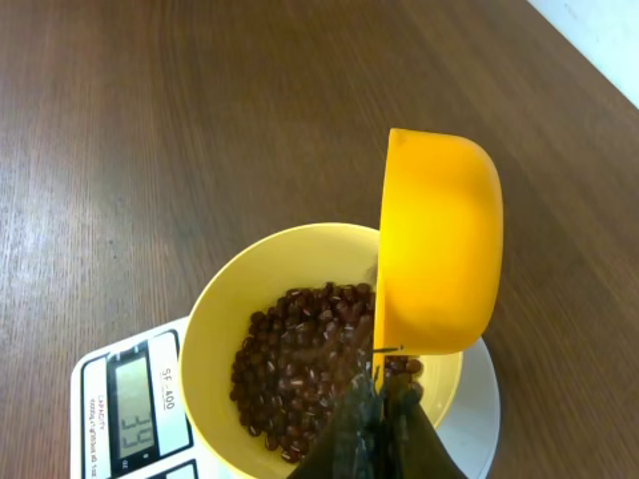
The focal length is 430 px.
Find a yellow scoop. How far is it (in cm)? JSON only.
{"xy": [438, 244], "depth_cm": 11.1}
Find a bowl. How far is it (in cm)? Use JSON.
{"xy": [309, 254], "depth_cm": 22.7}
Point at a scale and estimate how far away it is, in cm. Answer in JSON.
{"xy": [135, 438], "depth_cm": 22.0}
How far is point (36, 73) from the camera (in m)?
0.41
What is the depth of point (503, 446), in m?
0.24
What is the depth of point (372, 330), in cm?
22.6
